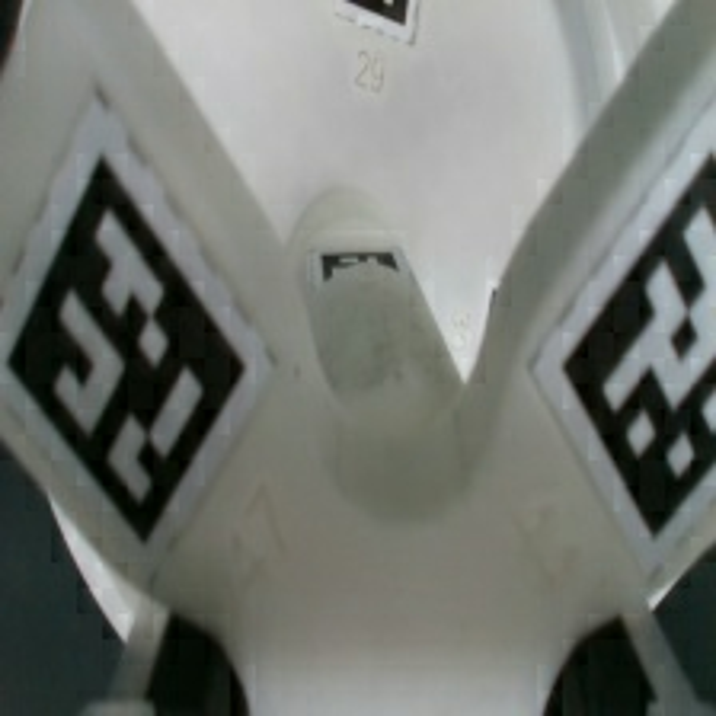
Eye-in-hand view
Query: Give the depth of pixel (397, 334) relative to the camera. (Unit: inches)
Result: 3.6
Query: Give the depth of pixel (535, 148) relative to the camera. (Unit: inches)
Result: 6.8
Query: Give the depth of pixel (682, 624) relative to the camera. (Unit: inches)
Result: 8.8
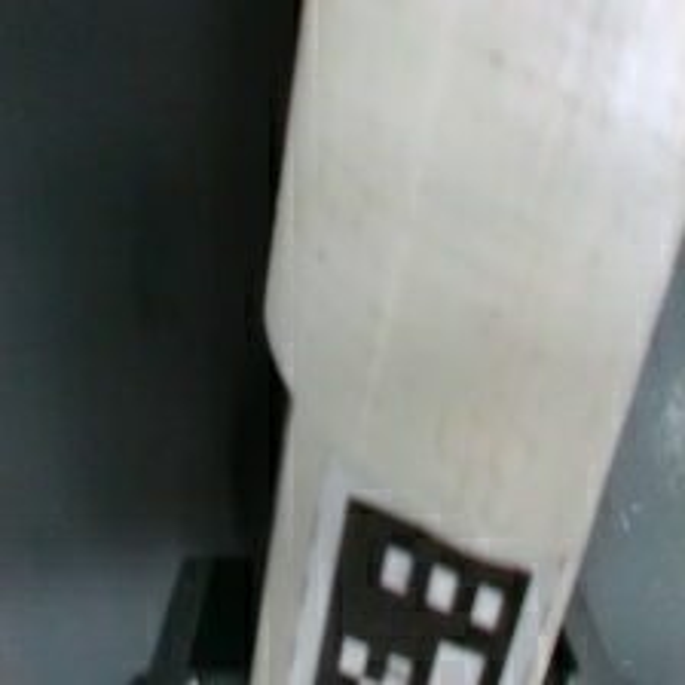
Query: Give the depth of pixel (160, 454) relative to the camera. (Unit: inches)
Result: 3.3
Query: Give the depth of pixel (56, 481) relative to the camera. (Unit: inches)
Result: 3.2
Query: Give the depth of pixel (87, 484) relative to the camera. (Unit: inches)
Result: 3.3
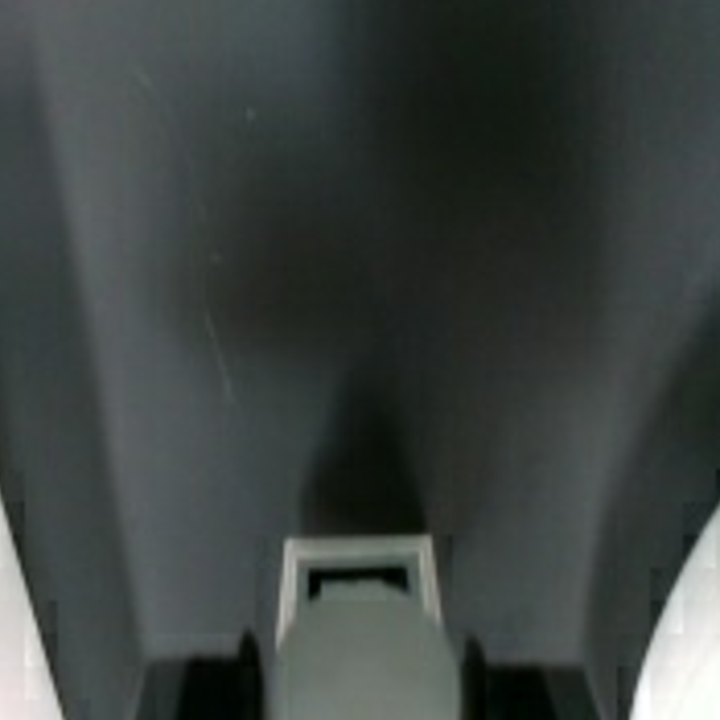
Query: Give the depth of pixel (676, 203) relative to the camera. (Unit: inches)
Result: 4.1
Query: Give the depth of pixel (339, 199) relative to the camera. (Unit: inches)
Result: 4.4
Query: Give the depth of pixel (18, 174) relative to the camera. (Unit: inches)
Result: 4.7
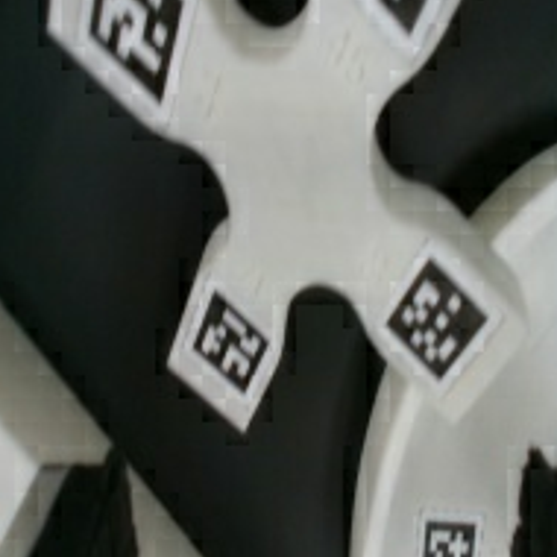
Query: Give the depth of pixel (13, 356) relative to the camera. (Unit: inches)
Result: 6.2
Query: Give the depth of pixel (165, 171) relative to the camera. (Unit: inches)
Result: 6.2
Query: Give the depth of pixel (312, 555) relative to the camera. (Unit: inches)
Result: 7.3
